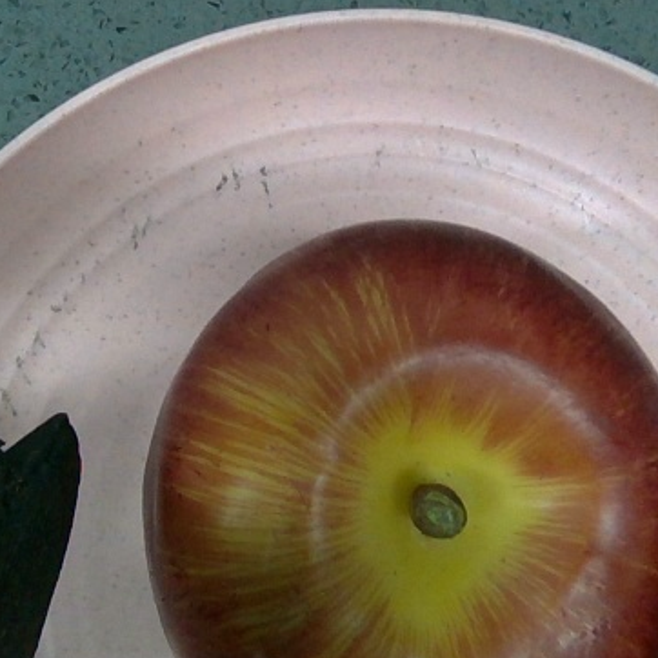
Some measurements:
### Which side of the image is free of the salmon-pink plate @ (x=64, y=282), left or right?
Right.

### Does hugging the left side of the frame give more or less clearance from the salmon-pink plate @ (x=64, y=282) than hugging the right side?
Less.

